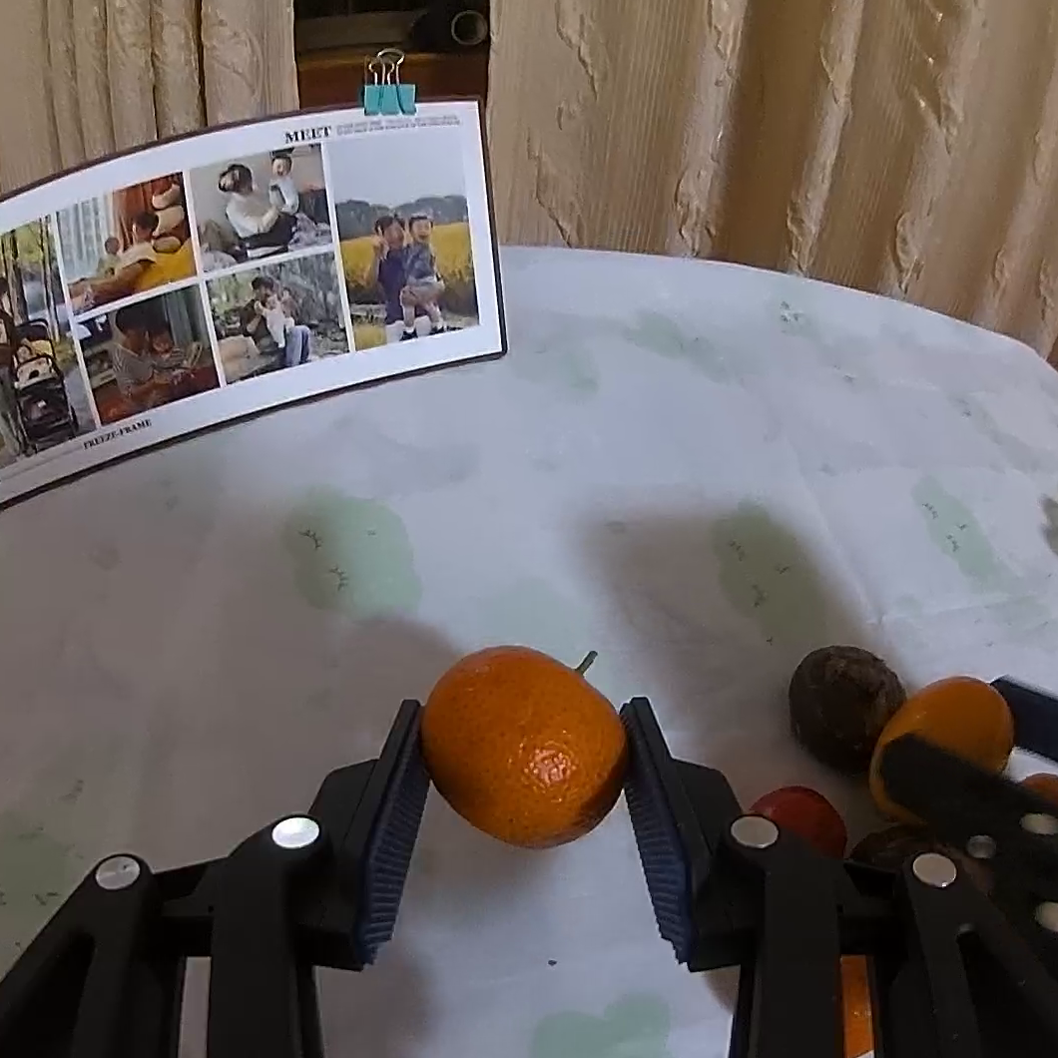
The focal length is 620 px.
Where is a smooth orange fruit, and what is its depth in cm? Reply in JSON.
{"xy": [522, 745], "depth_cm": 9.7}
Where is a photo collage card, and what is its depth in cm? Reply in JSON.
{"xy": [157, 293], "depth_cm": 22.1}
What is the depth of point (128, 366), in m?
0.228
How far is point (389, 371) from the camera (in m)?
0.292
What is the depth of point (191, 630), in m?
0.185
